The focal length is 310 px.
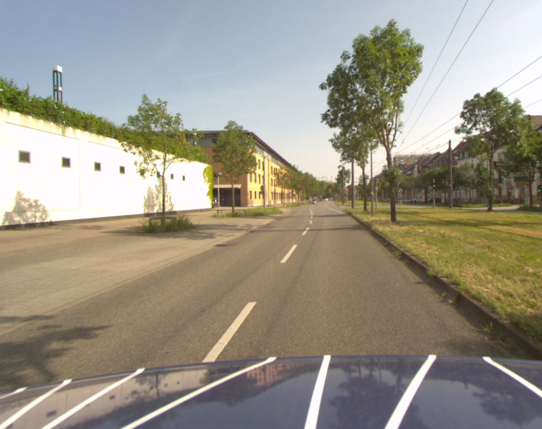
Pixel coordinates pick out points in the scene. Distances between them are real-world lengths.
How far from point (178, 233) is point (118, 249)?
446cm

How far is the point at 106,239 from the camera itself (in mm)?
14250

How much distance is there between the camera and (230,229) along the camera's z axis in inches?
713

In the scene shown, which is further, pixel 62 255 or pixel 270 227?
pixel 270 227

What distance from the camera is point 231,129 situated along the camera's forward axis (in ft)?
91.9

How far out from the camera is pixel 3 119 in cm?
1682

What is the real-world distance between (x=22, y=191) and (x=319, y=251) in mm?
15799

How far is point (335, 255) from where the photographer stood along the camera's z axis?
882 centimetres

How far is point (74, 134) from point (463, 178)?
5564cm

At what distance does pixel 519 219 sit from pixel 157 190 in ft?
90.7

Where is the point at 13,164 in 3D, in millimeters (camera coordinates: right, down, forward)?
(-11880, -2458, 17319)

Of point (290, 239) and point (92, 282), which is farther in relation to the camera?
point (290, 239)

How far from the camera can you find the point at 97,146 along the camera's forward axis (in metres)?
22.5

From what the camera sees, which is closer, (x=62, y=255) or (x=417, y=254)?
(x=417, y=254)

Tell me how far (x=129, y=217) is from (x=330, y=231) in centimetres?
1701

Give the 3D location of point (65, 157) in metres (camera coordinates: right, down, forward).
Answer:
(-11.32, -3.33, 20.13)

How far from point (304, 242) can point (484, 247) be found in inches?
246

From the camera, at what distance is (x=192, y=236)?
15366 mm

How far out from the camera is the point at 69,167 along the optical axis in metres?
20.4

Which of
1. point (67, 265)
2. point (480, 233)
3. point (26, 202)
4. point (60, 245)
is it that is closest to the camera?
point (67, 265)

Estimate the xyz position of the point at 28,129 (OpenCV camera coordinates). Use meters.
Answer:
(-11.75, -4.33, 17.95)

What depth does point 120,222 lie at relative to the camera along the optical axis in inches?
916

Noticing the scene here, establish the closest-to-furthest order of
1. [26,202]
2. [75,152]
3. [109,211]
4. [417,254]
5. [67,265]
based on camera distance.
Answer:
[417,254], [67,265], [26,202], [75,152], [109,211]
